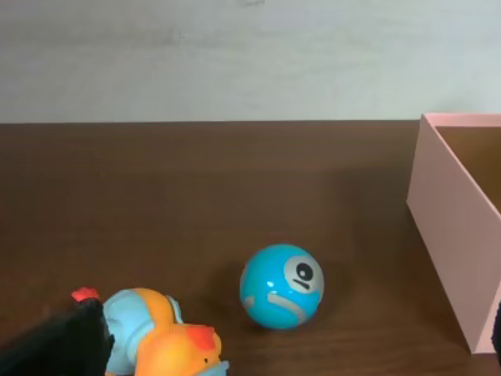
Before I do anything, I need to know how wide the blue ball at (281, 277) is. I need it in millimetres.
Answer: Approximately 55 mm.
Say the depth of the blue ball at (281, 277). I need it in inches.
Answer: 10.3 in, roughly.
